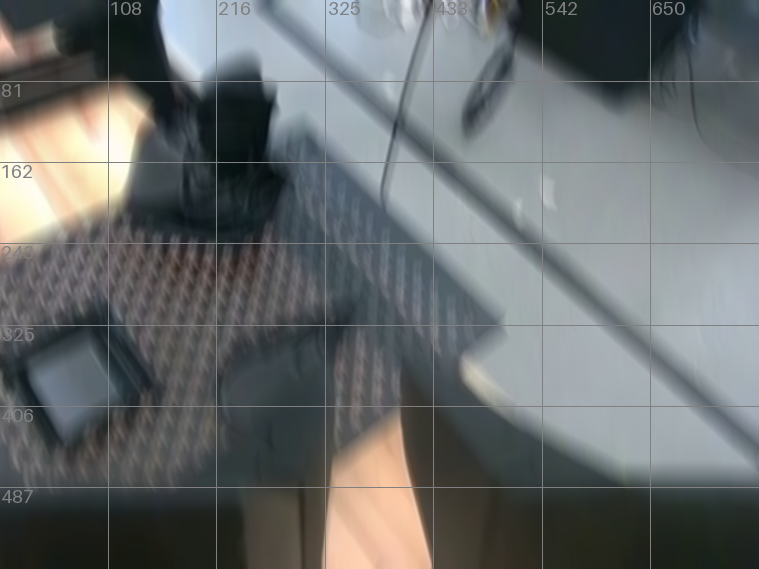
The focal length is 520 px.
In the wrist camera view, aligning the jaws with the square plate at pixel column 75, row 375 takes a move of 14.2 centimetres to the left and 8.2 centimetres down.
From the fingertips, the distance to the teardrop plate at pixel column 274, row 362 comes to 18.2 centimetres.
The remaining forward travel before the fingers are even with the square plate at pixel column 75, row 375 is 14.0 centimetres.
